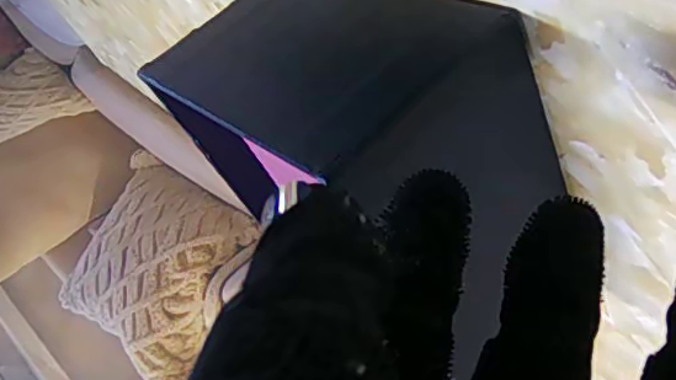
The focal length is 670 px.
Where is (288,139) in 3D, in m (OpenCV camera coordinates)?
(-0.012, -0.014, 0.191)

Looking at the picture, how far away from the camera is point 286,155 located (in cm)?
18.6

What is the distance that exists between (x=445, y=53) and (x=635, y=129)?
0.059 m

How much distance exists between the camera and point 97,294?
2.172 feet

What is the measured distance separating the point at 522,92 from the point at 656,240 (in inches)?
2.72

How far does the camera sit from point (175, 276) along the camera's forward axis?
0.662 metres

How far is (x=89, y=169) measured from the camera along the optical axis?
802 mm

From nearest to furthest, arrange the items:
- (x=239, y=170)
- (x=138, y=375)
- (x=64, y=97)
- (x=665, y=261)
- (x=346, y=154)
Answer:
(x=346, y=154) < (x=665, y=261) < (x=239, y=170) < (x=138, y=375) < (x=64, y=97)

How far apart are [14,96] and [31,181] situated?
0.202m

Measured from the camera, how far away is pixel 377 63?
200mm

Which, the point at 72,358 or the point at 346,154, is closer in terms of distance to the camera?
the point at 346,154

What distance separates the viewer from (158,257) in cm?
68.3

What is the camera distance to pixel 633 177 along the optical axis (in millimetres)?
199

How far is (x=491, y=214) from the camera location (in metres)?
0.212

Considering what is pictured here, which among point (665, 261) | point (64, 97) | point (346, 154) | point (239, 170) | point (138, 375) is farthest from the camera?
point (64, 97)

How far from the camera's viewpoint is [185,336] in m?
0.606

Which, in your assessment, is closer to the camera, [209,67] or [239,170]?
[209,67]

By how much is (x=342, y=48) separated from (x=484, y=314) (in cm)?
9.7

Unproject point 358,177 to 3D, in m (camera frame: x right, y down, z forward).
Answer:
(0.006, -0.003, 0.176)

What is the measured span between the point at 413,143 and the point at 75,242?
0.620 metres

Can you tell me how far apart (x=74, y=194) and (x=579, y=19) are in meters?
0.693

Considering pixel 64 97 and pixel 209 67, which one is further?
pixel 64 97

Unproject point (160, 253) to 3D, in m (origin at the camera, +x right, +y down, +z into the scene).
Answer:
(-0.166, 0.063, 0.685)
